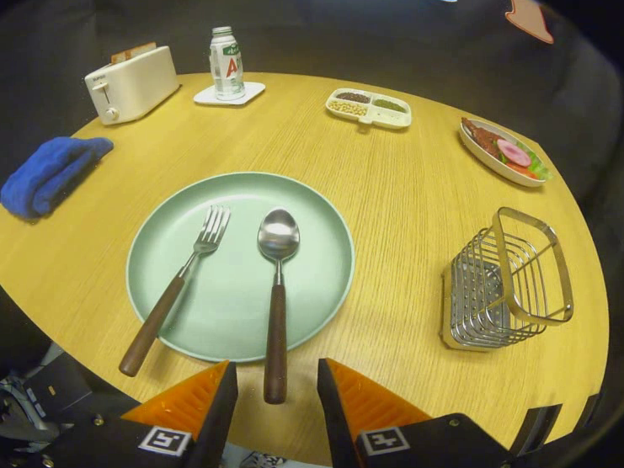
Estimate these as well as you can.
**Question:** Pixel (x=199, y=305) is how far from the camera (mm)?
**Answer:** About 218 millimetres from the camera.

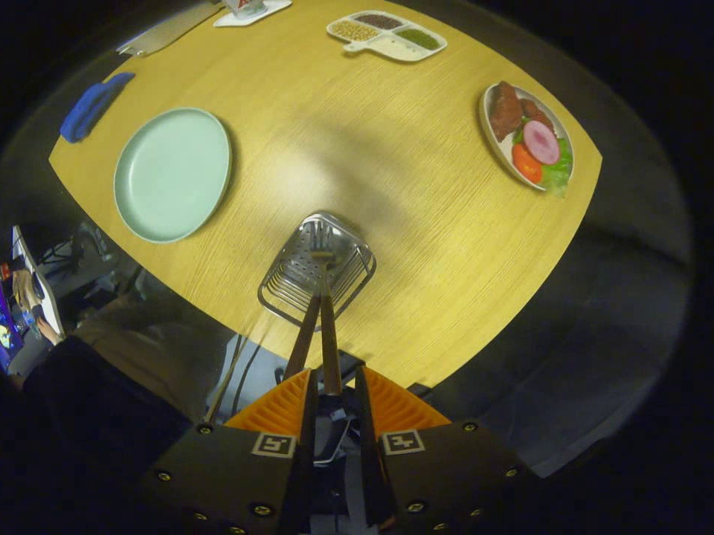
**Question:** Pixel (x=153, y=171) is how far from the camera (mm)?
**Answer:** About 237 millimetres from the camera.

